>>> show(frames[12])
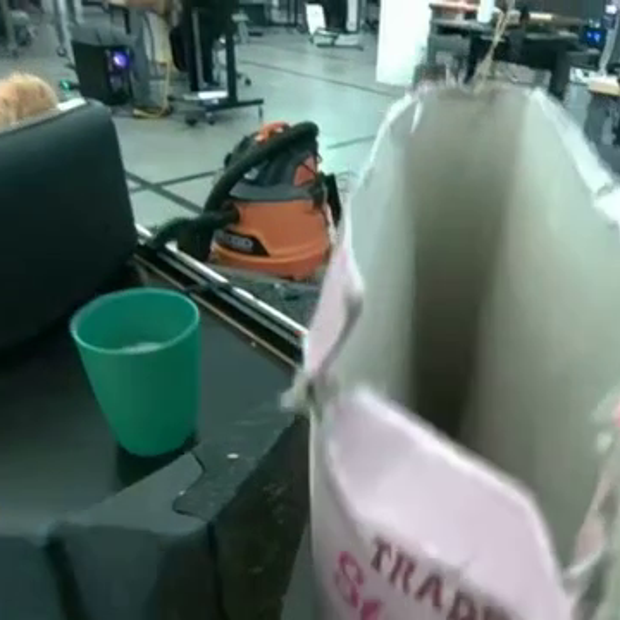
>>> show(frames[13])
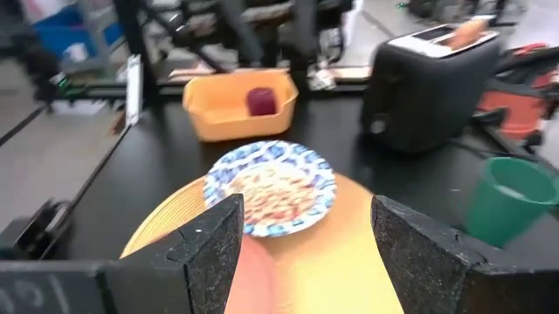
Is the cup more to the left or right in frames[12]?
left
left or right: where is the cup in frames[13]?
right
